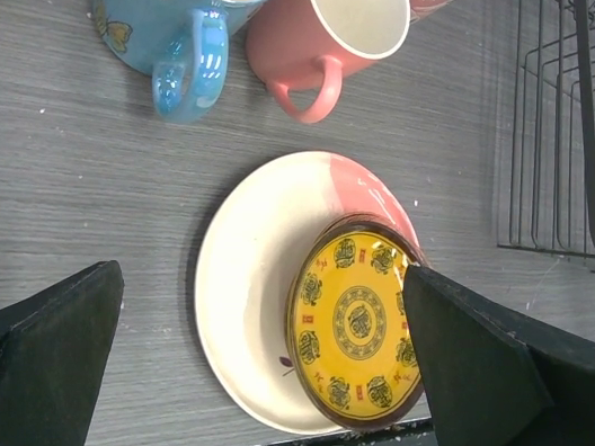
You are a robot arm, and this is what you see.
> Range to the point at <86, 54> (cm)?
roughly 30 cm
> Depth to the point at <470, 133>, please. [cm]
roughly 50 cm
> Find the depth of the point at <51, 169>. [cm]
roughly 29 cm
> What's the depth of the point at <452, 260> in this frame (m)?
roughly 0.47 m
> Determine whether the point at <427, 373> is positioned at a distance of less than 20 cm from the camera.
yes
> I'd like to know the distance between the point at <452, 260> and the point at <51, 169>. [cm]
roughly 35 cm
